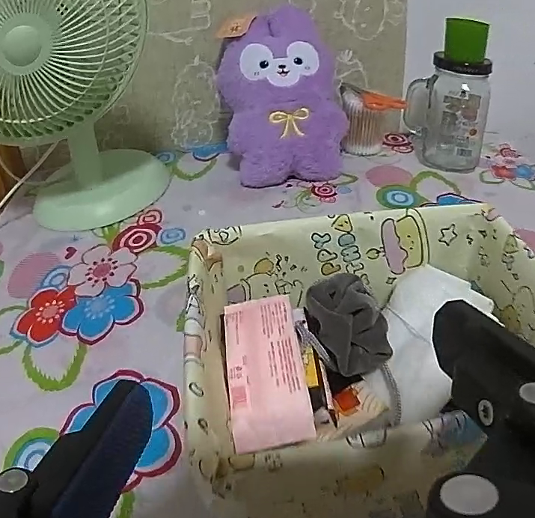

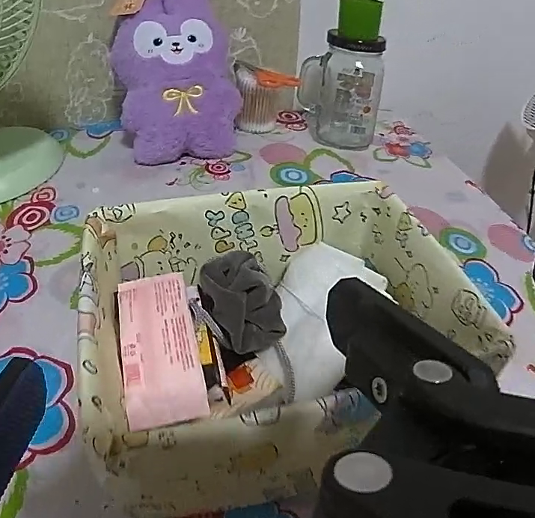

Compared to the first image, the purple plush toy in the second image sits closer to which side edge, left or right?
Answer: Left
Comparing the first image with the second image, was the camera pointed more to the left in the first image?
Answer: Yes
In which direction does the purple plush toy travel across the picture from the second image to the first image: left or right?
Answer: Right
